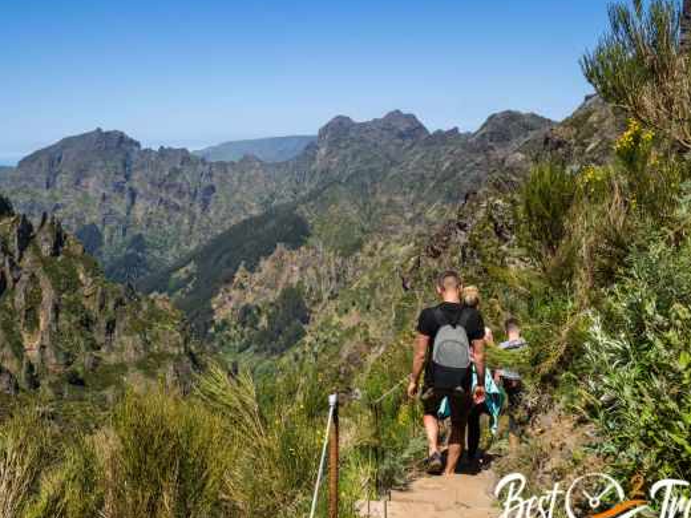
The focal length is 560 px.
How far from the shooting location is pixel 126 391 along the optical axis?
152 inches

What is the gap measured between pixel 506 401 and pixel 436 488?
2.29 meters

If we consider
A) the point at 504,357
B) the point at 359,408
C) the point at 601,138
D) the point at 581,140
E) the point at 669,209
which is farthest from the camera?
the point at 581,140

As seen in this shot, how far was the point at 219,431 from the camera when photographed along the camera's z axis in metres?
4.00

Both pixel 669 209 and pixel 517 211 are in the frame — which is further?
pixel 517 211

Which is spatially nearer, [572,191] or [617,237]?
[617,237]

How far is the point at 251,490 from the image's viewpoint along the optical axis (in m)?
4.52

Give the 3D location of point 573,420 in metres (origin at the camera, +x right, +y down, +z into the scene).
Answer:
(2.39, 1.69, 5.93)

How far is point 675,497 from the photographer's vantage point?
9.63 feet

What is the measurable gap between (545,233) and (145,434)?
6518 millimetres

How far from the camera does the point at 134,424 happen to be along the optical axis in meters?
3.50

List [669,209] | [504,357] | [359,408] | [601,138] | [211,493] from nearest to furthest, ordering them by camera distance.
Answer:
1. [211,493]
2. [669,209]
3. [504,357]
4. [359,408]
5. [601,138]

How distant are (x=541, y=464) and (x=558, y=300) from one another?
8.36 feet

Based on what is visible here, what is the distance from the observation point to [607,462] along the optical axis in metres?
3.66

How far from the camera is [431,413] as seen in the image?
647 centimetres

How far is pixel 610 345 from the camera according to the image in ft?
12.3

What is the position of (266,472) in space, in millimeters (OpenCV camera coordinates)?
(-668, 1798, 4735)

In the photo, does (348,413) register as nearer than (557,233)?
No

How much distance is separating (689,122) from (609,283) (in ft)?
8.50

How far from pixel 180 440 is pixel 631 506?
2725 millimetres

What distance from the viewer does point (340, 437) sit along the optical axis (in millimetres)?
6903

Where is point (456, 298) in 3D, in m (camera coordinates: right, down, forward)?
(1.26, 0.44, 6.37)

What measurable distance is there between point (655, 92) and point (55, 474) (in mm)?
5989
